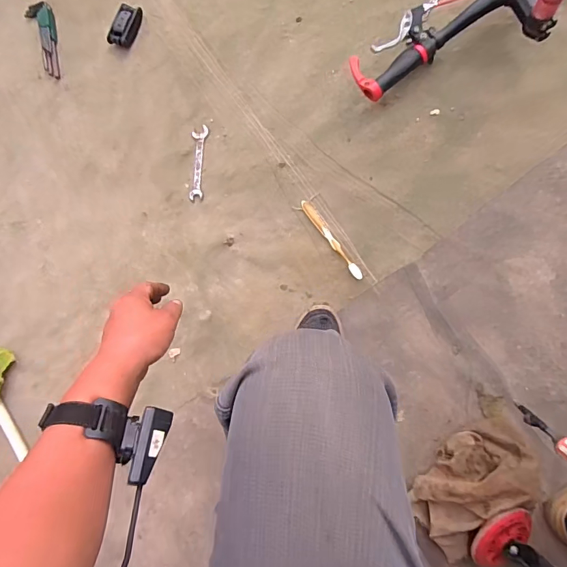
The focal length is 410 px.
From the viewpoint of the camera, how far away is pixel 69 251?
830mm

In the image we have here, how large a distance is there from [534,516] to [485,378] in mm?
224

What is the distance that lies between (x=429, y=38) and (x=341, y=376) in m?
0.67

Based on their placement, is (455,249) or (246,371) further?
(455,249)

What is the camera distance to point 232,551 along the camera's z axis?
0.930 feet

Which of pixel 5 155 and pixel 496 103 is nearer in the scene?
pixel 496 103

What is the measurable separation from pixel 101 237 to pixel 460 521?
2.667 ft

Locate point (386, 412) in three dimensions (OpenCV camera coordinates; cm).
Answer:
(7.3, 9.2, 29.0)

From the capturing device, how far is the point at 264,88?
0.79 metres

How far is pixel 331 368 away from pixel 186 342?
21.49 inches

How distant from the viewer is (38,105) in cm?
85.3

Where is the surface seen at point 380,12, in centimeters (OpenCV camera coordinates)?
(18.1, -50.3, 75.6)

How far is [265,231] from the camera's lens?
30.46 inches

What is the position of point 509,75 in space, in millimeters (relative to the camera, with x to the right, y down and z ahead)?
(400, -368, 719)

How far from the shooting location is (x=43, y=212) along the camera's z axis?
2.789ft

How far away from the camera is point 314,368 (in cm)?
27.3

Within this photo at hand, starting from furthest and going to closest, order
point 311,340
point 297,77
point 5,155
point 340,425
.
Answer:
point 5,155 → point 297,77 → point 311,340 → point 340,425

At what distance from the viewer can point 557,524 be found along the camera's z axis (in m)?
0.63

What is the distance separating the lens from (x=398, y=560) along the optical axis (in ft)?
0.96

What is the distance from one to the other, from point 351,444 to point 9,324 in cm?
84.3

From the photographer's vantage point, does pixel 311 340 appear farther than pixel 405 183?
No

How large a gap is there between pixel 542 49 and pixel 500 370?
56.3 centimetres

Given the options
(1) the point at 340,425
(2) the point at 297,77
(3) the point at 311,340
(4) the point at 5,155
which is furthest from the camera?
(4) the point at 5,155
